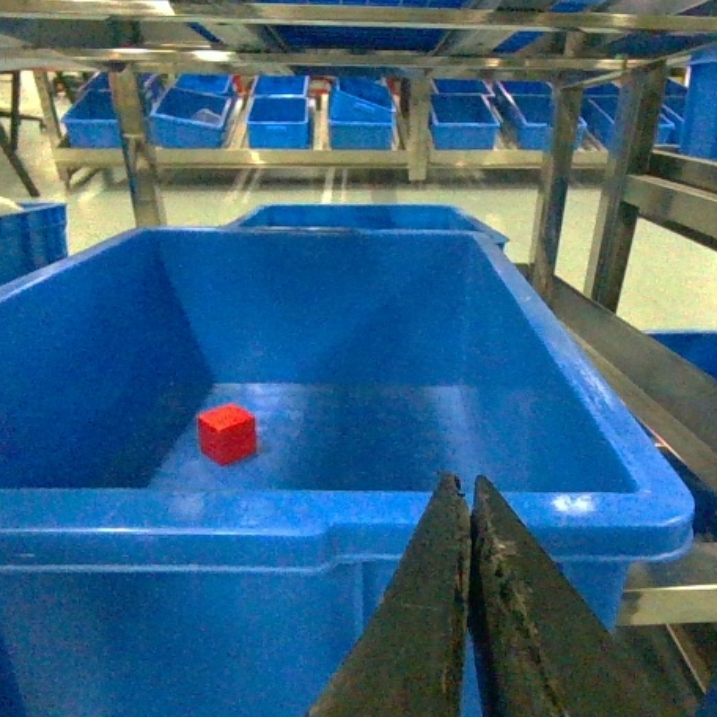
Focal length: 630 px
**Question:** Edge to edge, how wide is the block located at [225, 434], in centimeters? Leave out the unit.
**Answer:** 5.0

